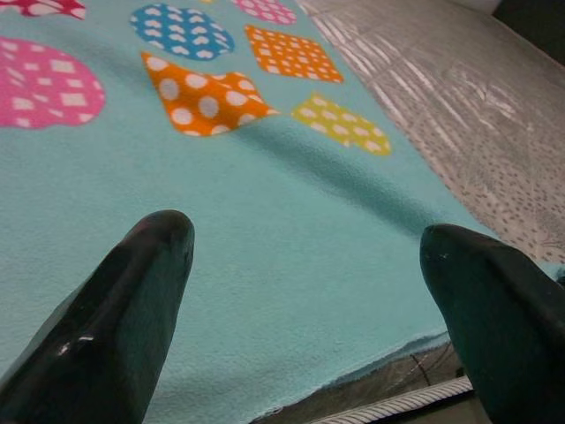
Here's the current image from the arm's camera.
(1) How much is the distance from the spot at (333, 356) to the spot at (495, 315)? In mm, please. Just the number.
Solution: 171
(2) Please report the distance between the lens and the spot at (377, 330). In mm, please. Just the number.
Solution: 246
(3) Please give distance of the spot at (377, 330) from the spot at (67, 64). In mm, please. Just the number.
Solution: 352
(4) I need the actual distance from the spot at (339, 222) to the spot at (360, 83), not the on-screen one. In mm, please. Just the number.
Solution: 323
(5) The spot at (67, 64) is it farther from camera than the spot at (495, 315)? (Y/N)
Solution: Y.
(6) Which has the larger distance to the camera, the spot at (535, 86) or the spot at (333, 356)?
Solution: spot at (535, 86)
